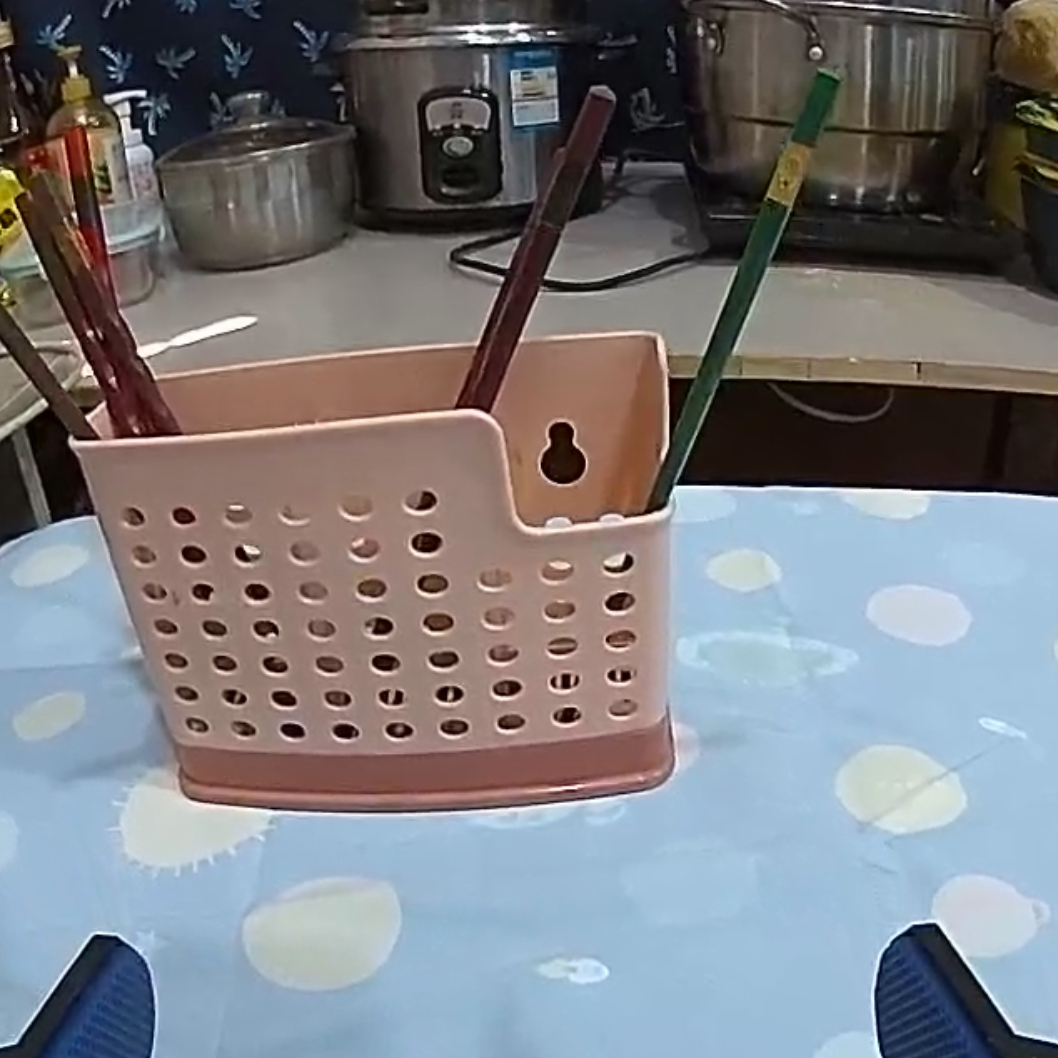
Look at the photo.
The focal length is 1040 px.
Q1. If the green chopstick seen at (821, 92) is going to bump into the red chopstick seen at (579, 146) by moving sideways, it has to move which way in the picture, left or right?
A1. Left

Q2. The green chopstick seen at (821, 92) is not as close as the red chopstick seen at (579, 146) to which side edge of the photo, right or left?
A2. Left

